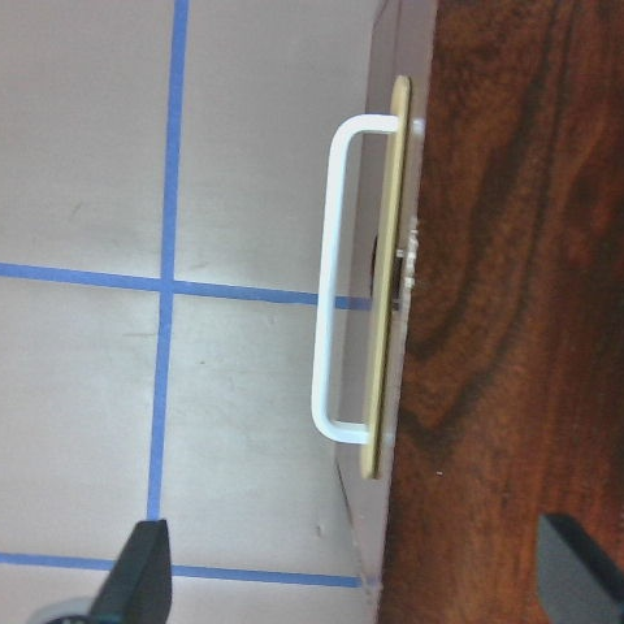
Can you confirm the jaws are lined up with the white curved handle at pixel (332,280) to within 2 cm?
no
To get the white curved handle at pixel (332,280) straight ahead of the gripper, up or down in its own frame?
up
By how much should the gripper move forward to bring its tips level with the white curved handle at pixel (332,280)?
15.8 cm
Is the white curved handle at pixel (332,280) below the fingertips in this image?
no
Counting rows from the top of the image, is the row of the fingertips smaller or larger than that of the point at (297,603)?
smaller
